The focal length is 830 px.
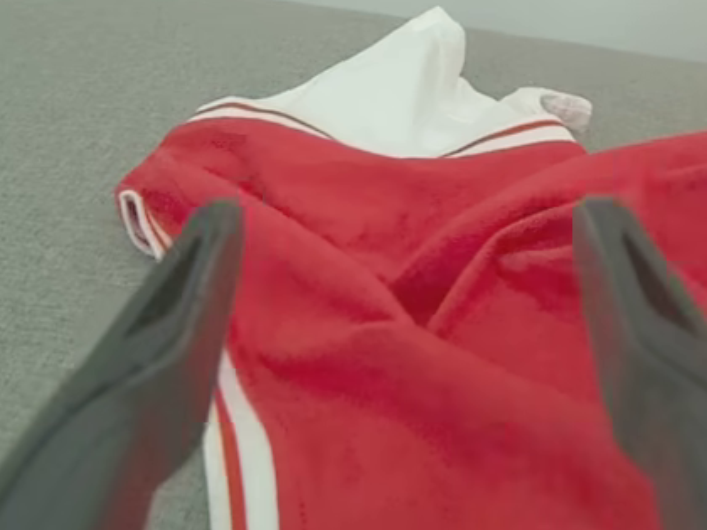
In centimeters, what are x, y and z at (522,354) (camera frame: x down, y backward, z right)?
(2.4, -22.2, 4.7)

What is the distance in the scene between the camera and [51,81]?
38.1cm

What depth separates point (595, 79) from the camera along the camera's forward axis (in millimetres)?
415

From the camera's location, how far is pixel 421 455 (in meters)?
0.206

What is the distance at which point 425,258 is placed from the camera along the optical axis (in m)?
0.243

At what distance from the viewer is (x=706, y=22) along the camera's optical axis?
1.987 feet

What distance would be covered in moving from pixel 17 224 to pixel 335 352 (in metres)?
0.141

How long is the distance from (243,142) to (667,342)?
223mm

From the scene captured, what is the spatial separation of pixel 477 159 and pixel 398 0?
0.395 metres

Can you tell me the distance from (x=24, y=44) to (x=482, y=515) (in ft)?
1.140

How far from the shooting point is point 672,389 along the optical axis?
80 mm

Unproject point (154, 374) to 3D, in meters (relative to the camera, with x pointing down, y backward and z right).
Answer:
(0.011, -0.083, -0.020)

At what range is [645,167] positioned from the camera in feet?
0.847

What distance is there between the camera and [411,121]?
32.1 cm

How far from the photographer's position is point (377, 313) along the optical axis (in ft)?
0.722

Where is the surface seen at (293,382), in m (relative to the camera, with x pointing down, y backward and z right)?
(0.032, -0.228, -0.016)
